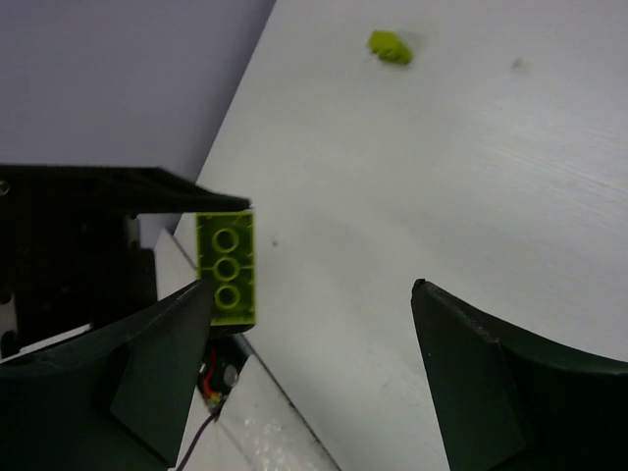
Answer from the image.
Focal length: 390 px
(1) Would a 19 mm slot accommodate the small lime lego at pixel (391, 46) widthwise?
A. No
B. Yes
Solution: A
(2) From end to end, how long is the small lime lego at pixel (391, 46)?
A. 52 mm
B. 78 mm
Solution: A
